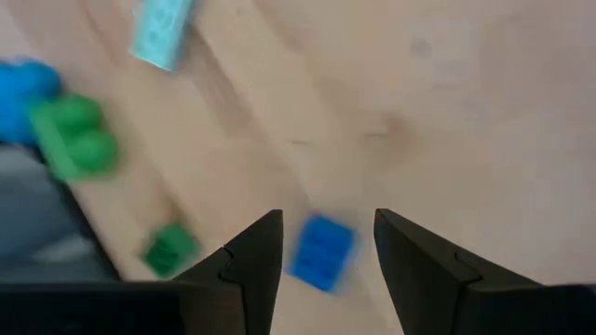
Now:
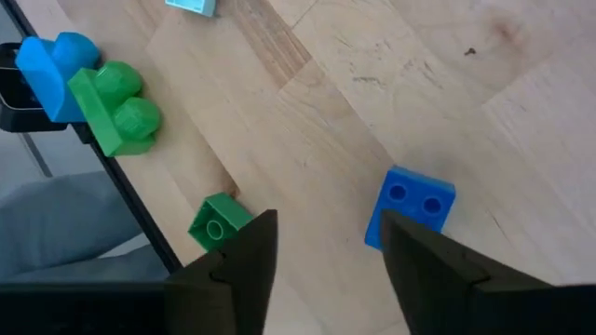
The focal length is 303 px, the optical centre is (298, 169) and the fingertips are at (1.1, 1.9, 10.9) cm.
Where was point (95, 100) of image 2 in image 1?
[53, 130]
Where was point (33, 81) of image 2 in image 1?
out of view
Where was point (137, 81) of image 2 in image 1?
[96, 115]
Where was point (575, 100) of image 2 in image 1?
[439, 180]
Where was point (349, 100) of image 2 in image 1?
[285, 156]
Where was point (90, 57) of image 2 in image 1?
[51, 86]
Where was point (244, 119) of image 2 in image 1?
[197, 160]
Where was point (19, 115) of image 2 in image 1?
out of view
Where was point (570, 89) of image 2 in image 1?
[436, 173]
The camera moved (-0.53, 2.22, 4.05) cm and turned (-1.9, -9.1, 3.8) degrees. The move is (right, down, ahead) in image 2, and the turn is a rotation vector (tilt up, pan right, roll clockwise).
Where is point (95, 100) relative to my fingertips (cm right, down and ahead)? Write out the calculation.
In image 1: (53, 130)
Lens distortion: small
Corrected for the turn = (53, 130) rotated by (1.9, 9.1, -3.8) degrees = (121, 138)
Parallax in y = 138 - 100 = 38 px
Pixels from centre = 138 - 169 = -31 px
Depth = (focal length * move down - pixels from centre * move ahead) / parallax = (303 * 2.22 - (-31) * 4.05) / 38 = (672.66 - (-125.55)) / 38 = 798.21 / 38 = 21.0 cm
Right of the camera ≈ -14.3 cm
Down from the camera ≈ -4.9 cm
Offset = (right, down, depth) - fingertips = (-14.3, -4.9, 21.0) - (1.1, 1.9, 10.9) = (-15.4, -6.8, 10.1) cm
If I closed now, would that point be between the fingertips? no
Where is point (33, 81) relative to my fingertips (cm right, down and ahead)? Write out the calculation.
In image 1: out of view, so can't triangulate
Estimated depth ≈ 23.2 cm
Right of the camera ≈ -20.6 cm
Down from the camera ≈ -6.8 cm
Offset = (right, down, depth) - fingertips = (-20.6, -6.8, 23.2) - (1.1, 1.9, 10.9) = (-21.7, -8.7, 12.3) cm
If I closed now, would that point be between the fingertips? no
